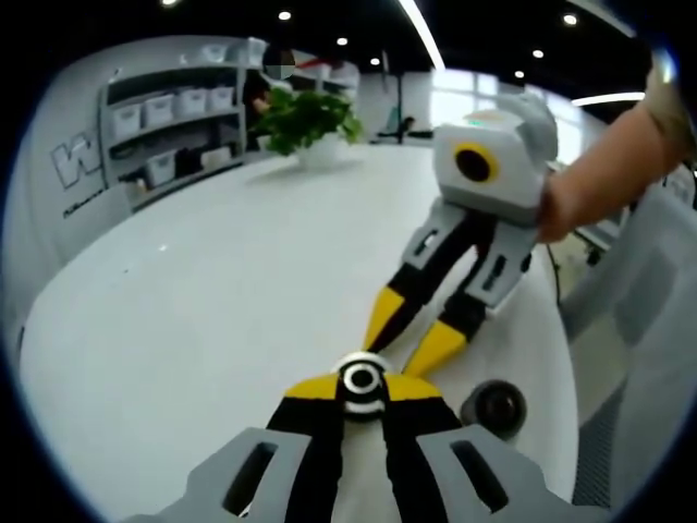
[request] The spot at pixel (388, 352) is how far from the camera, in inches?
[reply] 6.2
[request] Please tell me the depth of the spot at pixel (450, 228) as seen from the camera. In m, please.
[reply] 0.151
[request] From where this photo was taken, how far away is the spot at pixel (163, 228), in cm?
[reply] 38.9
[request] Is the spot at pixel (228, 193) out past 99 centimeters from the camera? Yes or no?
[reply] No
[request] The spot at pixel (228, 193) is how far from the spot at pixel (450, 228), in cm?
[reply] 62.3
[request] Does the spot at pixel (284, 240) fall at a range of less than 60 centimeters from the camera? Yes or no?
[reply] Yes
